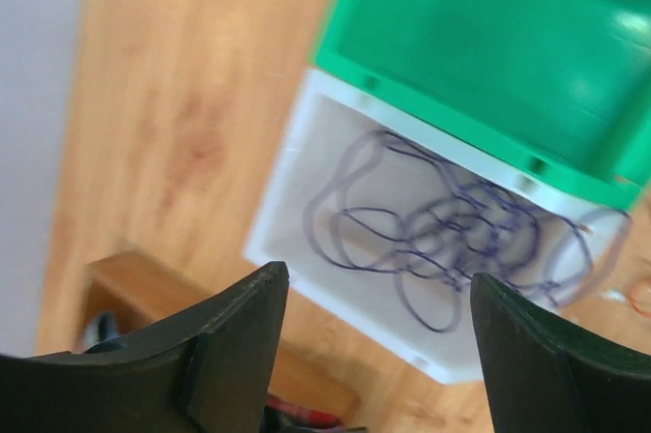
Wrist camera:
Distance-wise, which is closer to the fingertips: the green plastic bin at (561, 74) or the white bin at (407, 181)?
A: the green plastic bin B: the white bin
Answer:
B
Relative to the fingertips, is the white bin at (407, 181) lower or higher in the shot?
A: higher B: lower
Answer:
A
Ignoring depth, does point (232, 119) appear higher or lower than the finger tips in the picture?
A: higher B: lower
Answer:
A
